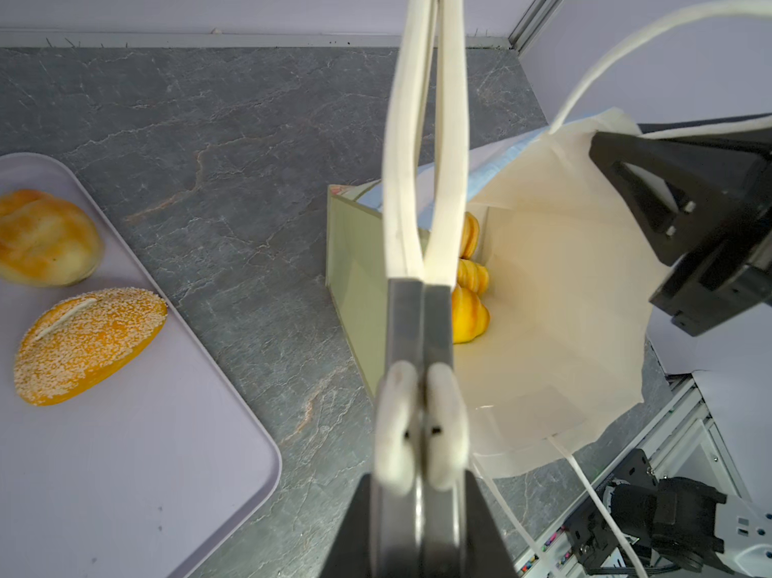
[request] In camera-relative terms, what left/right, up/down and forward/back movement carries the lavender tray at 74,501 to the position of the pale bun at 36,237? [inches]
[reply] 1.0 inches left, 8.0 inches up, 0.2 inches back
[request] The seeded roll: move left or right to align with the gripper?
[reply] right
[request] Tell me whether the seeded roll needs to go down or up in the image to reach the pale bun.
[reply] up
